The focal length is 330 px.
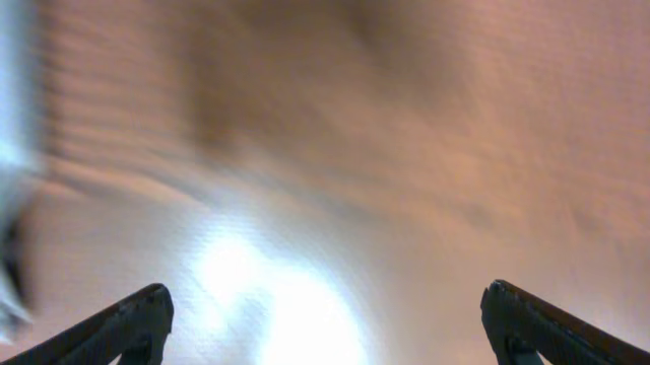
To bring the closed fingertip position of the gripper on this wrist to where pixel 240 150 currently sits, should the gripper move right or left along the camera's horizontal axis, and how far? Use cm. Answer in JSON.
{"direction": "left", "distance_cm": 4.6}

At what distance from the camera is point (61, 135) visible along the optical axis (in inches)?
6.33

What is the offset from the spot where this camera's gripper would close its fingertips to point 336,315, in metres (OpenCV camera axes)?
(0.007, 0.050, 0.113)

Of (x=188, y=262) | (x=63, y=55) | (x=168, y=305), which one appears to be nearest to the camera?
(x=168, y=305)

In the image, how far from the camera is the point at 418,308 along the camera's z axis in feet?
0.71

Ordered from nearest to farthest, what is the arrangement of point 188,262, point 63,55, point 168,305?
point 168,305 < point 63,55 < point 188,262

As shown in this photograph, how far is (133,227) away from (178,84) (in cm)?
8.0

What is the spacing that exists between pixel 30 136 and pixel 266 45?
12.3cm

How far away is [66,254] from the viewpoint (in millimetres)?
174

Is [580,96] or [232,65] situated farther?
[580,96]

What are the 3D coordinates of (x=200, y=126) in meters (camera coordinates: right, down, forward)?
(-0.065, -0.030, 0.170)

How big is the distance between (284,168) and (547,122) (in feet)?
0.53

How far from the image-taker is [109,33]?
154 mm

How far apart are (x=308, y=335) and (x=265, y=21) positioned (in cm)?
18.3

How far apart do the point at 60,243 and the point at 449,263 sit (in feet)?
0.73

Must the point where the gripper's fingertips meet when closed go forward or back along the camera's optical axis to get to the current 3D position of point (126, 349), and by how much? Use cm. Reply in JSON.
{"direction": "back", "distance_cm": 2.0}

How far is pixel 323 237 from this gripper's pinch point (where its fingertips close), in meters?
0.10

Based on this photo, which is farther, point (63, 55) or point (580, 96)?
point (580, 96)

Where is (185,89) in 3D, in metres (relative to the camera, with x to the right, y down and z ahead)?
(-0.071, -0.047, 0.164)

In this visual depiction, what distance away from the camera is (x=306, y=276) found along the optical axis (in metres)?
0.20

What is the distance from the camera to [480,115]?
7.51 inches

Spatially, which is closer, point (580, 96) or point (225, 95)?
point (225, 95)

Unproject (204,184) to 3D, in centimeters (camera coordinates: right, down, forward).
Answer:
(-6.6, 0.0, 17.7)

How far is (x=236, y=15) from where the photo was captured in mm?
160

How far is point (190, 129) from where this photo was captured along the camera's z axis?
169 millimetres

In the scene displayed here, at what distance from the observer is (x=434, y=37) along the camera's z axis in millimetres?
176

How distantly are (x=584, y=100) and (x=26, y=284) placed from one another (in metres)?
0.34
